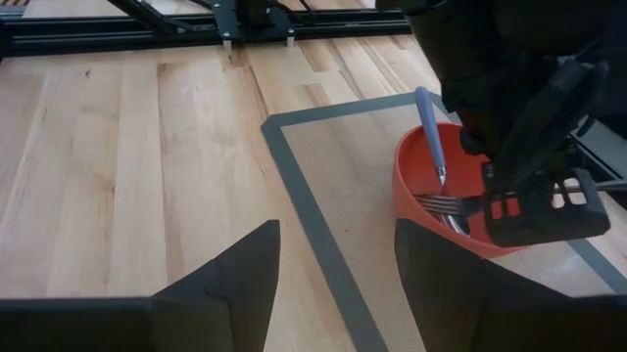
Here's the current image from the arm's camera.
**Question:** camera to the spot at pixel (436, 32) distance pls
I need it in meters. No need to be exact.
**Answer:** 0.17

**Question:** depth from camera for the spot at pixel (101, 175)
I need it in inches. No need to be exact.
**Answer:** 13

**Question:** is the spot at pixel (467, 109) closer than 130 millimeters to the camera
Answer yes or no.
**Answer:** no

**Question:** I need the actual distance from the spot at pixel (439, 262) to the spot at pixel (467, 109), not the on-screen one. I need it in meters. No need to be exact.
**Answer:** 0.16

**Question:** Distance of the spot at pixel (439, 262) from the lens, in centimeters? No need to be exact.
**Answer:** 8

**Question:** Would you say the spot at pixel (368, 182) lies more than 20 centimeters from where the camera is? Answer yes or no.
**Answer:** yes

